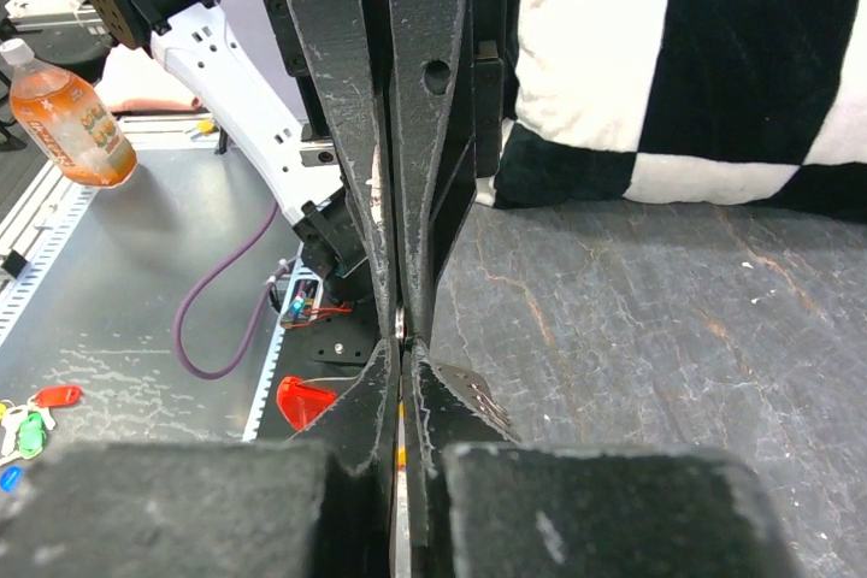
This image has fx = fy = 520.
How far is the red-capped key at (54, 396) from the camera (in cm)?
56.2
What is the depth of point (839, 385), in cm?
47.3
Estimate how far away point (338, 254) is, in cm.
47.4
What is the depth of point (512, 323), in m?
0.552
